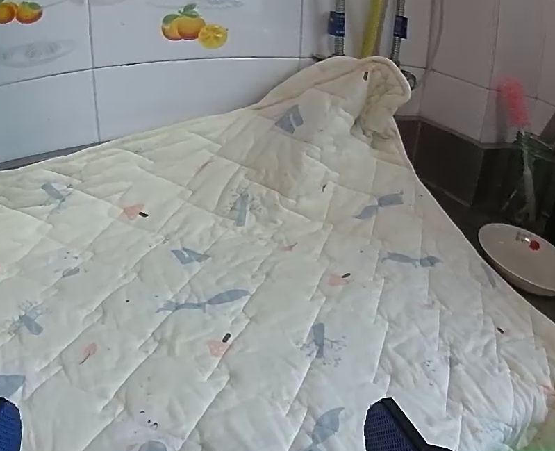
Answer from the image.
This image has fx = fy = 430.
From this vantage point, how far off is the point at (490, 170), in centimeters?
76.5
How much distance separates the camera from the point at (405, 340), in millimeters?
426
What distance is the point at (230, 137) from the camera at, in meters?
0.619
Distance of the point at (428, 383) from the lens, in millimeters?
376
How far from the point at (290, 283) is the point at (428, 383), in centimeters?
19.7
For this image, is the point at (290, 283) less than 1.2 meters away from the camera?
yes
